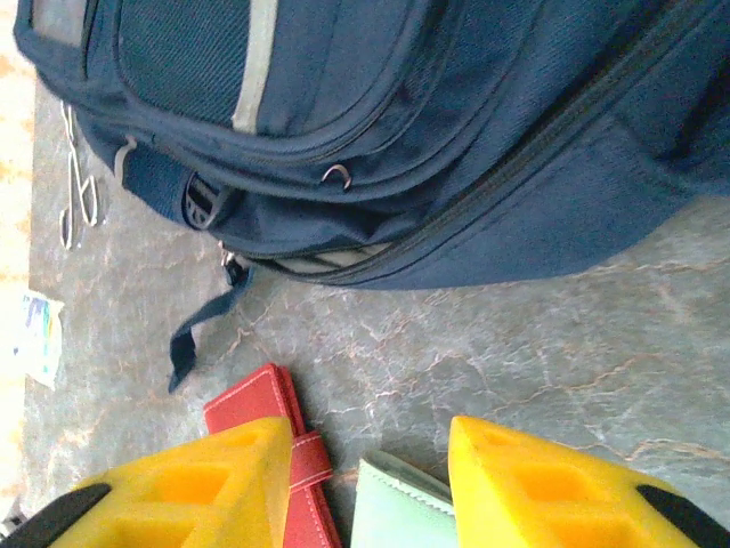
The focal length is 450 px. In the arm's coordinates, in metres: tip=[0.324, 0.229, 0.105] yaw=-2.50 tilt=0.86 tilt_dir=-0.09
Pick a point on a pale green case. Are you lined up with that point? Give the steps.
Pale green case: at (399, 508)
Going straight down, the gripper lands at: (529, 382)
Error right in the picture: about -0.048 m
Error up in the picture: about -0.052 m
Picture right, in the arm's axes = (cos(yaw), sin(yaw)) = (cos(-2.50), sin(-2.50)) = (-0.801, -0.598)
Picture up, in the arm's axes = (-sin(yaw), cos(yaw)) = (0.598, -0.801)
Move = error right * picture right + error up * picture up = -0.048 * (-0.801, -0.598) + (-0.052) * (0.598, -0.801) = (0.007, 0.070) m
Target = tip + move = (0.324, 0.229) + (0.007, 0.070) = (0.331, 0.299) m
Length of the move = sqrt(0.007^2 + 0.070^2) = 0.070 m
Lined up (within 0.02 m)? 0.070 >= 0.02, so no
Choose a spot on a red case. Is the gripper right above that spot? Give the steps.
Red case: at (250, 399)
Going straight down, the gripper lands at: (529, 382)
Error right in the picture: about -0.144 m
Error up in the picture: about -0.022 m
Picture right, in the arm's axes = (cos(yaw), sin(yaw)) = (cos(-2.50), sin(-2.50)) = (-0.801, -0.598)
Picture up, in the arm's axes = (-sin(yaw), cos(yaw)) = (0.598, -0.801)
Move = error right * picture right + error up * picture up = -0.144 * (-0.801, -0.598) + (-0.022) * (0.598, -0.801) = (0.102, 0.104) m
Target = tip + move = (0.324, 0.229) + (0.102, 0.104) = (0.426, 0.333) m
Length of the move = sqrt(0.102^2 + 0.104^2) = 0.146 m
Lined up (within 0.02 m)? 0.146 >= 0.02, so no
